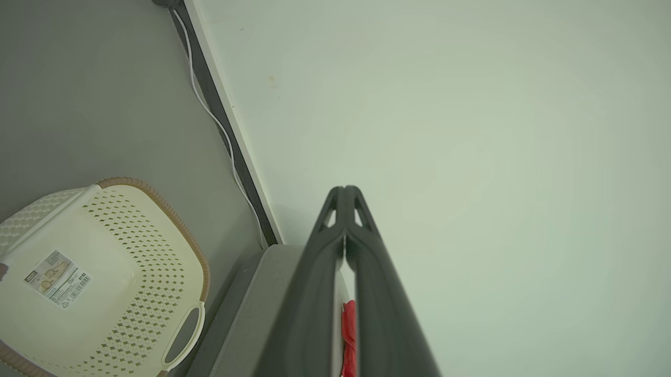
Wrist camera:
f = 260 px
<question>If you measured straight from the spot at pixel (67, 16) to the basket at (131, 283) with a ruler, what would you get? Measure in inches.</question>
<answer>16.1</answer>
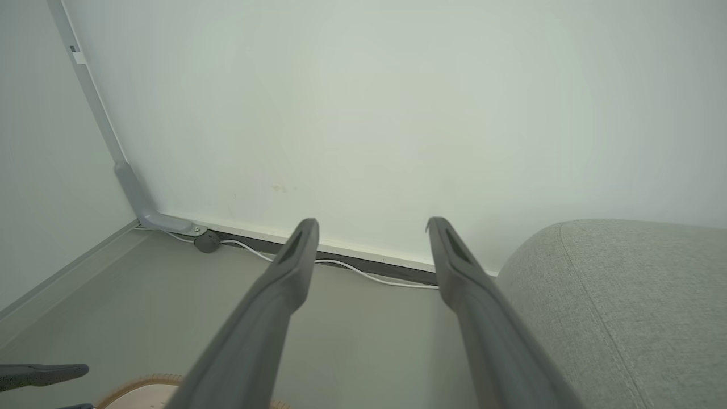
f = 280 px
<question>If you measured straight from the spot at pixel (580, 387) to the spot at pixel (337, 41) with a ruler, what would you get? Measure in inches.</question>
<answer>18.2</answer>
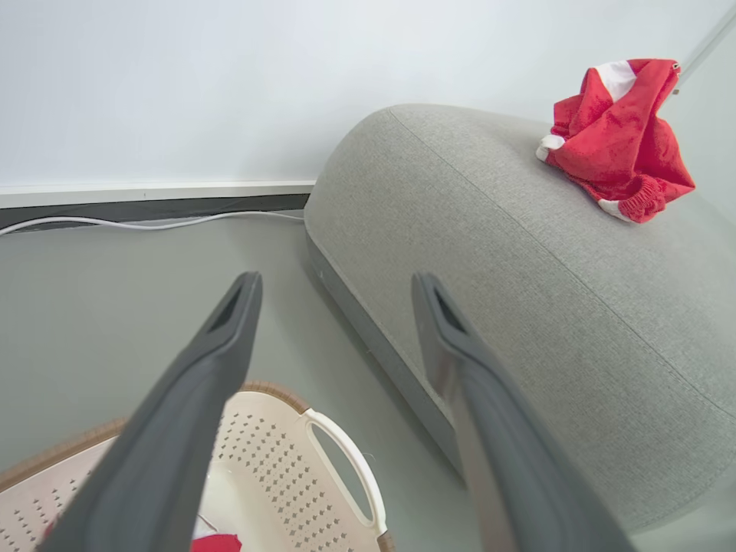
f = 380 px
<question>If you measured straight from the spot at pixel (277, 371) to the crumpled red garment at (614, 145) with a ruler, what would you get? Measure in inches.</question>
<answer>17.2</answer>
